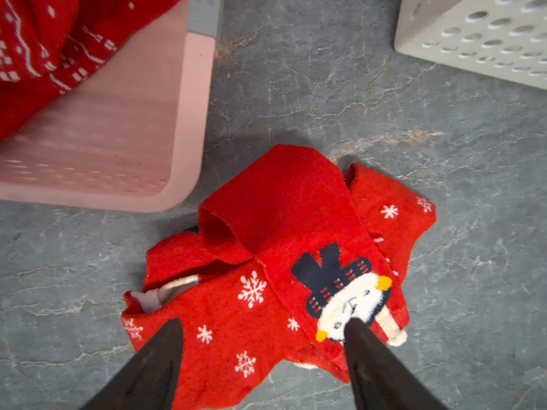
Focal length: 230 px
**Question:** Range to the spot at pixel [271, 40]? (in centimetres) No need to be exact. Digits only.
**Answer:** 17

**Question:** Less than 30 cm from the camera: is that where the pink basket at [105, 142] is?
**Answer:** Yes

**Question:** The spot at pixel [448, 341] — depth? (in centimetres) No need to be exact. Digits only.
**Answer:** 23

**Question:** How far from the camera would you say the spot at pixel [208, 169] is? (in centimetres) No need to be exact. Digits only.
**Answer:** 17

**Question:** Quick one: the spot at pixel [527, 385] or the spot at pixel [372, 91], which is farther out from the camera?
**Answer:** spot at pixel [527, 385]

